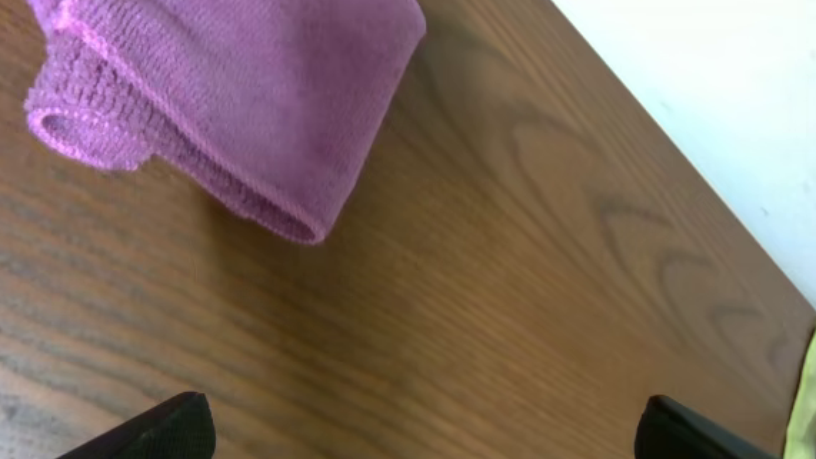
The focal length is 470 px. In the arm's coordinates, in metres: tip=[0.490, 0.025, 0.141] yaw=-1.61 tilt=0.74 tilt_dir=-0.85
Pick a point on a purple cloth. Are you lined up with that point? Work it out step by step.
Purple cloth: at (235, 83)
Spot straight below the gripper: (245, 331)
Gap right in the image ≈ -0.017 m
Gap up in the image ≈ 0.097 m
Image right, in the arm's axes = (cos(yaw), sin(yaw)) = (cos(-1.61), sin(-1.61)) = (-0.039, -0.999)
Image up, in the arm's axes = (-sin(yaw), cos(yaw)) = (0.999, -0.039)
Move = gap right × image right + gap up × image up = -0.017 × (-0.039, -0.999) + 0.097 × (0.999, -0.039) = (0.098, 0.013) m
New position = tip + move = (0.490, 0.025) + (0.098, 0.013) = (0.588, 0.038) m
Length of the move = √(0.098² + 0.013²) = 0.099 m
Lined up (within 0.02 m)? 0.099 ≥ 0.02, so no
